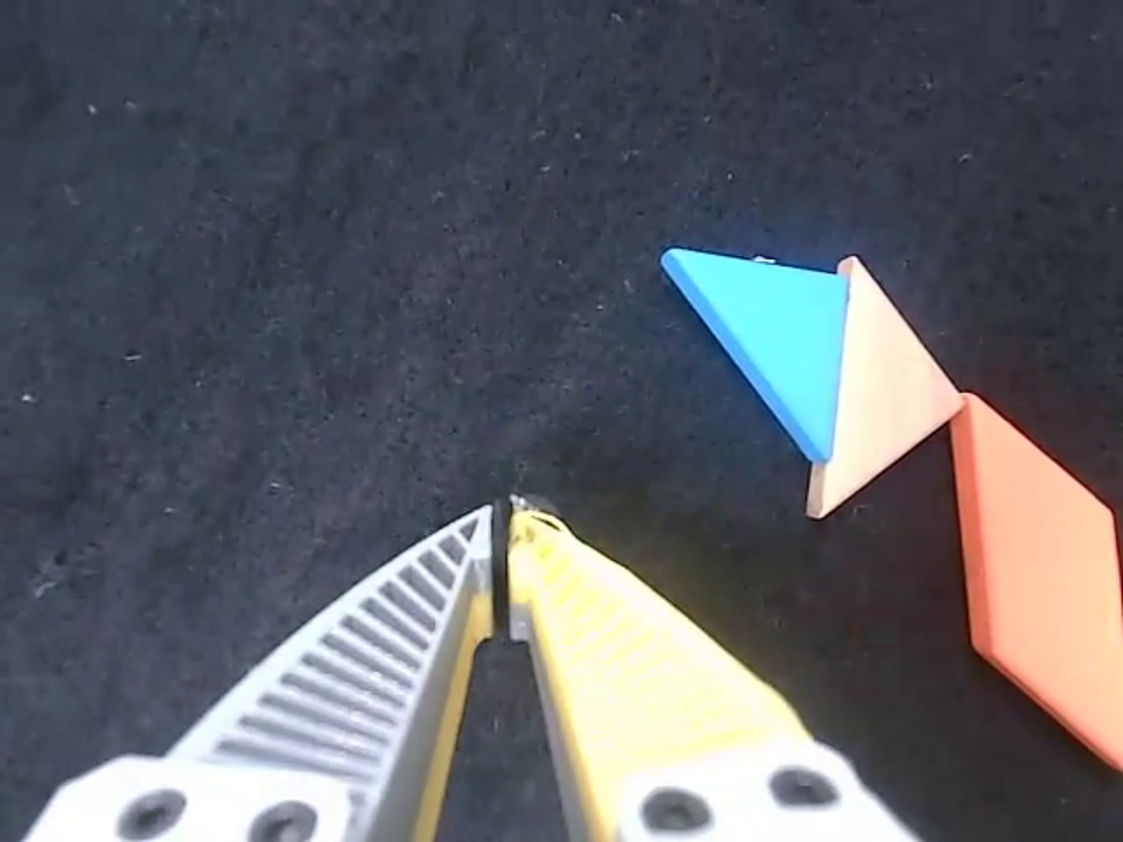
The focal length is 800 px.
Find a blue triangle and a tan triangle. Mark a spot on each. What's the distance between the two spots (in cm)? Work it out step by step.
Blue triangle: pixel (778, 316), depth ≈ 14.8 cm
Tan triangle: pixel (899, 395), depth ≈ 14.8 cm
Offset in the image plane ≈ 2.7 cm
Depth offset = 14.8 − 14.8 = 0.0 cm
Straight-line distance = √(offset in the image plane² + depth offset²) = √(2.7² + 0.0²) = 2.7 cm
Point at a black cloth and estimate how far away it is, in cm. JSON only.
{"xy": [337, 293], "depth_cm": 15.3}
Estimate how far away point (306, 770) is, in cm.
7.7
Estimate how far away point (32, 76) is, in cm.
15.0
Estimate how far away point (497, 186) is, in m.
0.157
